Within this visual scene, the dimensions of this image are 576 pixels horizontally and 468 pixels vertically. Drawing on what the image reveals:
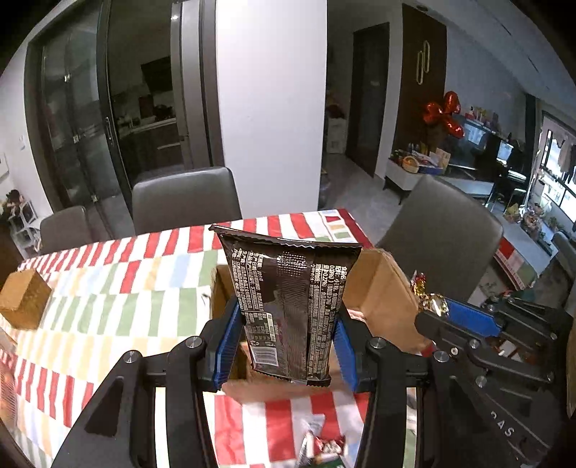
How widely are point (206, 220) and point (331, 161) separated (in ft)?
9.174

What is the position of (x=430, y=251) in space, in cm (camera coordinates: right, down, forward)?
(49.4, 2.0, 63.6)

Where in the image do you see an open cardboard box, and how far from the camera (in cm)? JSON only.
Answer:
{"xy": [382, 288], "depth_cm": 30.0}

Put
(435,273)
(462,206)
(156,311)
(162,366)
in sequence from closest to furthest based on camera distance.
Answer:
(162,366) → (156,311) → (462,206) → (435,273)

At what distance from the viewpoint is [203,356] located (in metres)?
0.073

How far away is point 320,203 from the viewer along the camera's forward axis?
1.971 m

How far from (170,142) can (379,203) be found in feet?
9.472

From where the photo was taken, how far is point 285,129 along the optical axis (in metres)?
1.151

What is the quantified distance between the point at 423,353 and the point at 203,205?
2.283ft

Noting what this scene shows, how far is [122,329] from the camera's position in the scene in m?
0.331

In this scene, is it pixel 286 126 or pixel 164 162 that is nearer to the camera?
pixel 286 126

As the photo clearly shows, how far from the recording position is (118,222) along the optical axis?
1.437 metres

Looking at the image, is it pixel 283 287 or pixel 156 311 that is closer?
pixel 283 287

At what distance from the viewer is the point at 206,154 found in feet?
4.108

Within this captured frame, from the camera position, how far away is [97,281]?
416 mm

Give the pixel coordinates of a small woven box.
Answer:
[22, 302]

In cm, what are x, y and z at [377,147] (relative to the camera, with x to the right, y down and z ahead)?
(115.0, -121.5, 240.4)

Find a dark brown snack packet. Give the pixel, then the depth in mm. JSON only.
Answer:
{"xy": [288, 306], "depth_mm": 99}

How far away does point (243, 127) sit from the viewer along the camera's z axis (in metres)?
1.099

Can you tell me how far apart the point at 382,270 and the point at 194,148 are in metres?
1.418
